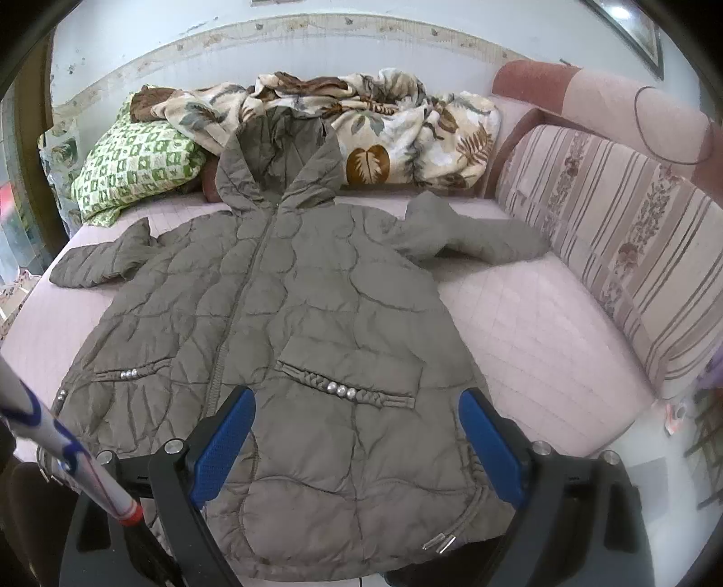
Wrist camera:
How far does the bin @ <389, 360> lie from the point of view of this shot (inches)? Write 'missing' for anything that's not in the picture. missing
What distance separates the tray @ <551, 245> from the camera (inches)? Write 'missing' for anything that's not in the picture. missing
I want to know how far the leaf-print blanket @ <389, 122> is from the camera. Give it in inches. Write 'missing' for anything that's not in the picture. 24.3
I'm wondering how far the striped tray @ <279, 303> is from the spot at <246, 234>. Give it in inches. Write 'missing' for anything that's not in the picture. missing
